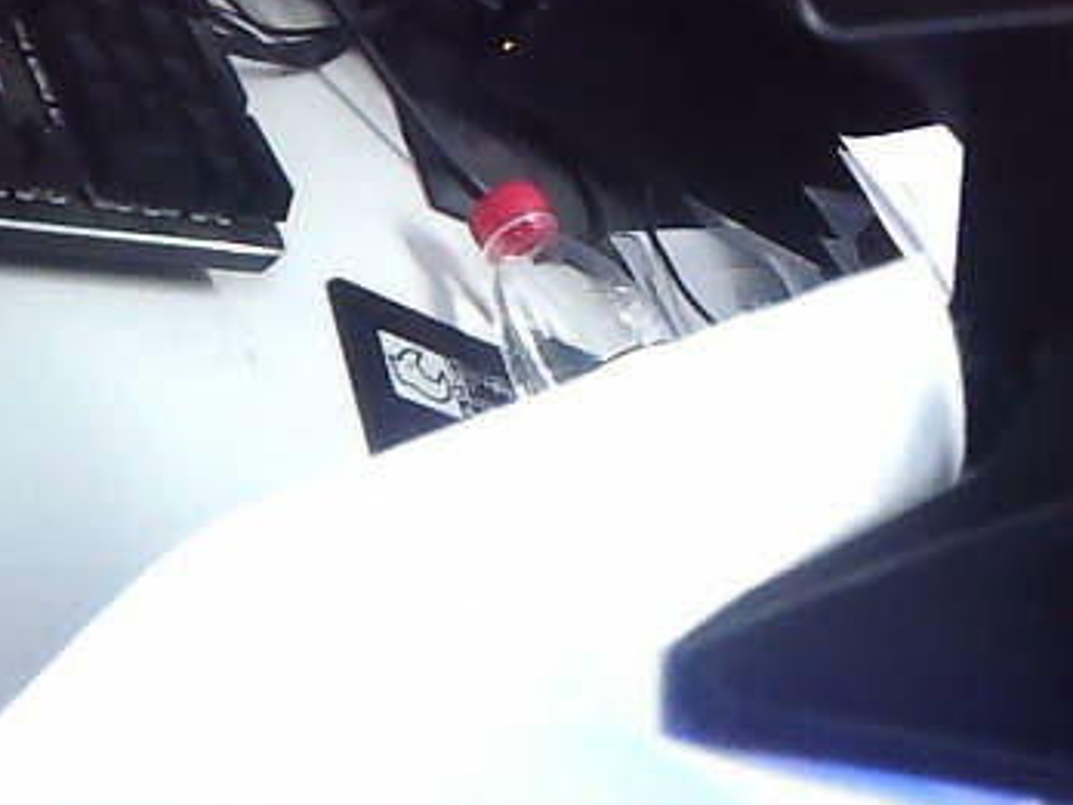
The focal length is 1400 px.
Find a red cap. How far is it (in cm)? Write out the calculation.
Location: (513, 208)
Edge pixels: (475, 240), (544, 199)
Apparent span = sqrt((544 - 475)^2 + (240 - 199)^2) = 80 px
True span: about 3.1 cm
Depth = focal length * true span / apparent span = 1400 * 3.1 / 80 = 54.2 cm
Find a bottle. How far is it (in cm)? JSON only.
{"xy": [575, 313], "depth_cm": 57.5}
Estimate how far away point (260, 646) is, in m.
0.15
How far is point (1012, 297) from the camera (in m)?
0.20
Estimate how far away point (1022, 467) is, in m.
0.17
